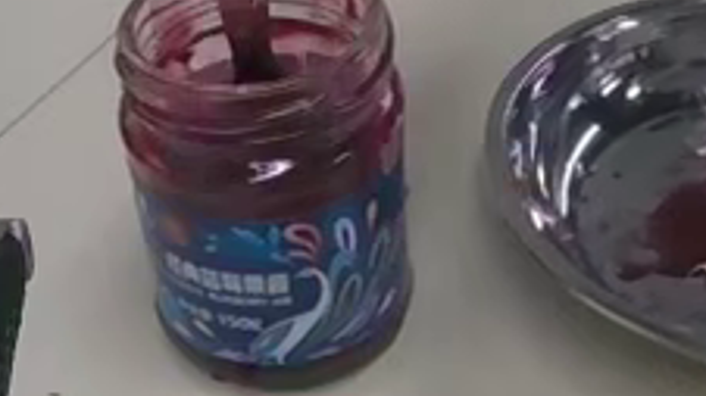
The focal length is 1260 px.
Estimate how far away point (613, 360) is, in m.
0.267
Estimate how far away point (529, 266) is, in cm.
29.1
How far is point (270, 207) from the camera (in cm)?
22.9
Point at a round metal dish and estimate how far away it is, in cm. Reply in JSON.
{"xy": [688, 98], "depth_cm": 32.4}
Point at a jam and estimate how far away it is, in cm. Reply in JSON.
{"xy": [273, 198], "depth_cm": 22.8}
